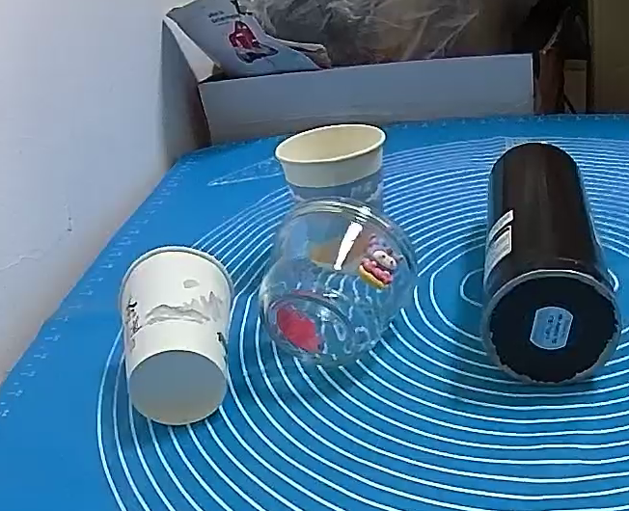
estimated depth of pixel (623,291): 40.8 centimeters
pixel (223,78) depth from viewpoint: 83.6 centimeters
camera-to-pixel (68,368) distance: 44.4 centimeters
